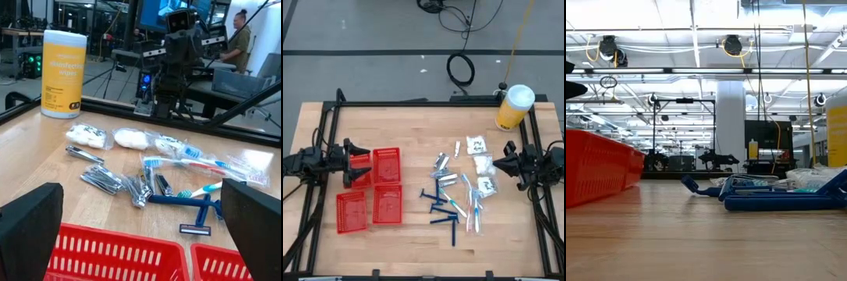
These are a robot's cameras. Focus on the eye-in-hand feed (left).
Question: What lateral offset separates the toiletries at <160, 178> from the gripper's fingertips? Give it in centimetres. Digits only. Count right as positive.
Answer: 6.4

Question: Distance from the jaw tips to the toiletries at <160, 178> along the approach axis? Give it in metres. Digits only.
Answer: 0.299

